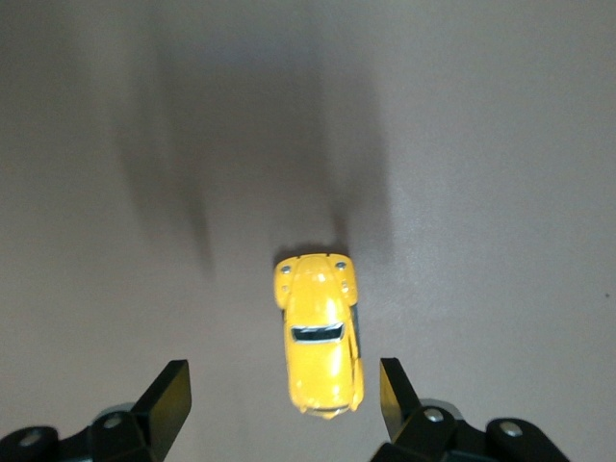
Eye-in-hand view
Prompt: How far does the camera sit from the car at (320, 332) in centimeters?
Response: Approximately 18.4 cm

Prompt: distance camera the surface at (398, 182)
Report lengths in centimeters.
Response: Approximately 19.7 cm

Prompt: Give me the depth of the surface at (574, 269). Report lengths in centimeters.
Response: Approximately 20.2 cm

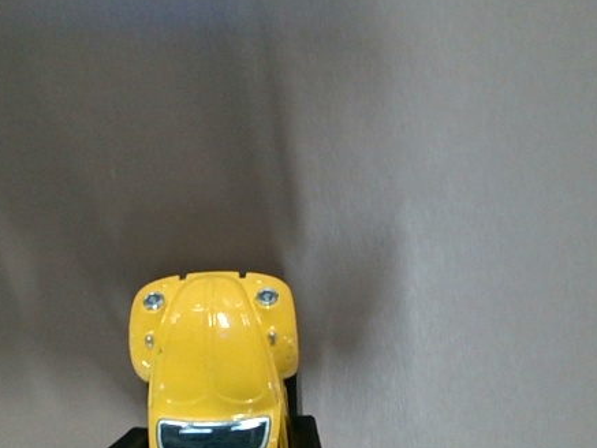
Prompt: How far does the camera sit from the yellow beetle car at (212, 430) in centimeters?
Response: Approximately 12.7 cm

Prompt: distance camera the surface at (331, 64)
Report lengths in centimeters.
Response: Approximately 14.5 cm

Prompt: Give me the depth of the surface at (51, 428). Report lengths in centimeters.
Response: Approximately 16.0 cm

